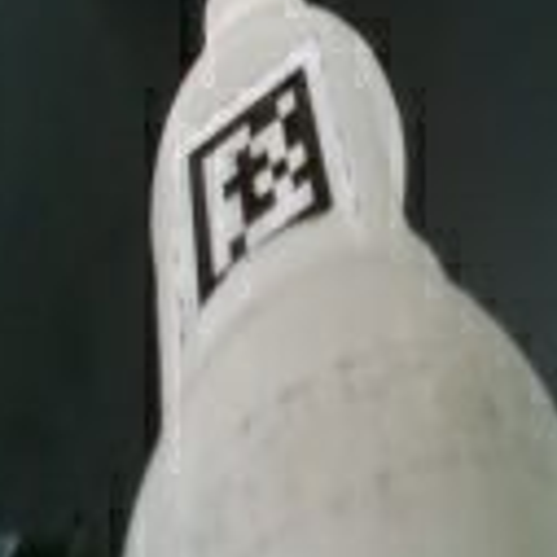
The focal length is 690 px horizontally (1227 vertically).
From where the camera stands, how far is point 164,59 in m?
0.296

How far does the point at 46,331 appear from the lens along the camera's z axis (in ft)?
0.942

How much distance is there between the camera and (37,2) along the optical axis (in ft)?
0.993

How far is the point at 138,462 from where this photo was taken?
0.279m

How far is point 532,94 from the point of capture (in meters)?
0.284

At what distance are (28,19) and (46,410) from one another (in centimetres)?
9.4

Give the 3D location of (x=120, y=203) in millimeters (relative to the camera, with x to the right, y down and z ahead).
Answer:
(-65, -17, 291)

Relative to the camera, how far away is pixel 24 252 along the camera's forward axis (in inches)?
11.47

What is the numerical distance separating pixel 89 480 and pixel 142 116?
0.280 ft

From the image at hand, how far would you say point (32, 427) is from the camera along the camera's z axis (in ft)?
0.930

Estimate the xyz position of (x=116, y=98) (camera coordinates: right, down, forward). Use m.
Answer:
(-0.068, -0.043, 0.296)

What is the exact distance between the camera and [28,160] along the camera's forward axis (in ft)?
0.969

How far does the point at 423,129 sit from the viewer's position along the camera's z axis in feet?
0.936

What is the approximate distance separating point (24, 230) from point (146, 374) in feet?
0.203

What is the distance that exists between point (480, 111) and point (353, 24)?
0.058 m

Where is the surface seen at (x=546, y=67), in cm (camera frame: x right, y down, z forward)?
(11.3, -5.0, 28.5)

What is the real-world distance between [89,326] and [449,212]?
149 millimetres

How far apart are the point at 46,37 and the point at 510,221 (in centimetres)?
20.0
